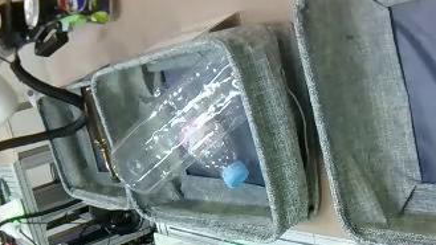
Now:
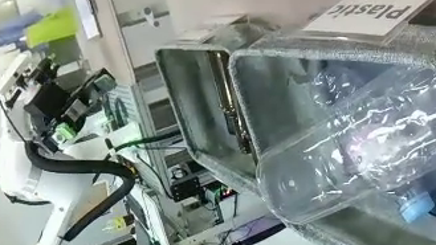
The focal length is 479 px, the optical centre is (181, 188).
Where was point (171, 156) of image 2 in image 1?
[54, 236]
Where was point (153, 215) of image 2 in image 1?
out of view
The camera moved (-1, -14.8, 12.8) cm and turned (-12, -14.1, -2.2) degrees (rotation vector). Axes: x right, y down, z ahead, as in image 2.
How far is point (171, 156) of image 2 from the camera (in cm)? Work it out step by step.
In image 1: (54, 236)
Lens distortion: small
With the camera's turn undone = (54, 236) rotated by (12, 14.1, 2.2) degrees = (175, 132)
Parallax in y = 132 - 156 = -24 px
Pixels from centre = 132 - 188 = -56 px
Depth = (focal length × move down - pixels from centre × move ahead) / parallax = (479 × (-14.8) - (-56) × 12.8) / (-24) = (-7089.2 - (-716.8)) / (-24) = -6372.4 / (-24) = 265.5 cm
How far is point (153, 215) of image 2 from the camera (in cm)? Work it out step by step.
In image 1: out of view, so can't triangulate
Depth ≈ 247.4 cm
